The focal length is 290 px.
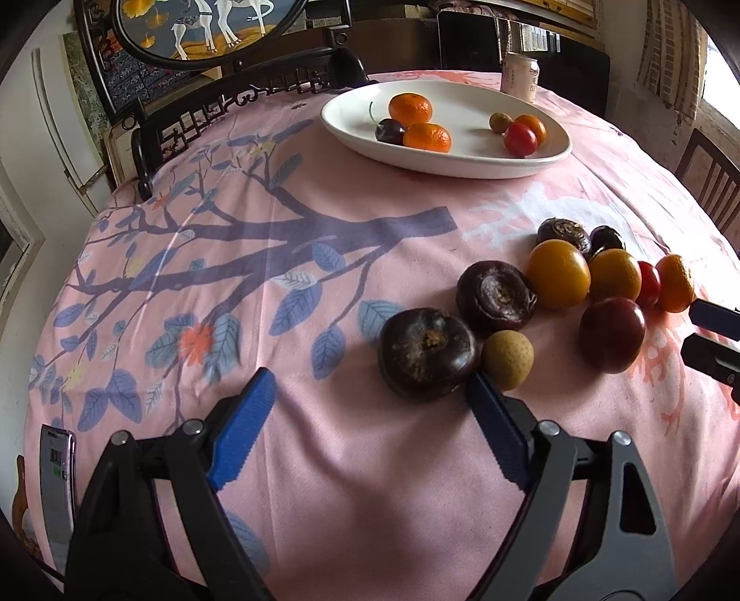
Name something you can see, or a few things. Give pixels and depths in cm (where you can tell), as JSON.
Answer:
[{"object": "phone", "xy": [57, 481]}, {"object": "white plate", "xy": [462, 158], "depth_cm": 16.5}, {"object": "dark brown fruit", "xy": [428, 353], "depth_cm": 10.9}, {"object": "chair", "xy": [712, 184]}]

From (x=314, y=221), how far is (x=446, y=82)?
303mm

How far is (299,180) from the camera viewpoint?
220mm

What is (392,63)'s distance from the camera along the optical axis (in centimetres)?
84.0

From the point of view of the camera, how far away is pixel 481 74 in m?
0.487

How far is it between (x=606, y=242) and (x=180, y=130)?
0.515 metres

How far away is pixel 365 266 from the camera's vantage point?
0.161 m

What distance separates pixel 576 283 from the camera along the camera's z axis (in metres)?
0.114

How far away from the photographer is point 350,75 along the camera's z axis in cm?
37.0

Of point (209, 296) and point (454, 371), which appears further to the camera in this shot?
point (209, 296)

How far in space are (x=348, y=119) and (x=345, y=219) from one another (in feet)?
0.514

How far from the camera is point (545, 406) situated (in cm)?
10.6

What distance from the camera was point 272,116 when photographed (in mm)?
359

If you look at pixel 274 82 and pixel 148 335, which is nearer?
pixel 148 335

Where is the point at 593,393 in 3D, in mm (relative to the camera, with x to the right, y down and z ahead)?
(112, 50, 104)

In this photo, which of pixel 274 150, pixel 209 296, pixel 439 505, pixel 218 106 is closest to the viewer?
pixel 439 505

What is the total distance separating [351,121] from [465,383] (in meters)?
0.276

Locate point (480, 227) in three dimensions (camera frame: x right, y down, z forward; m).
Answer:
(0.072, -0.043, 0.173)
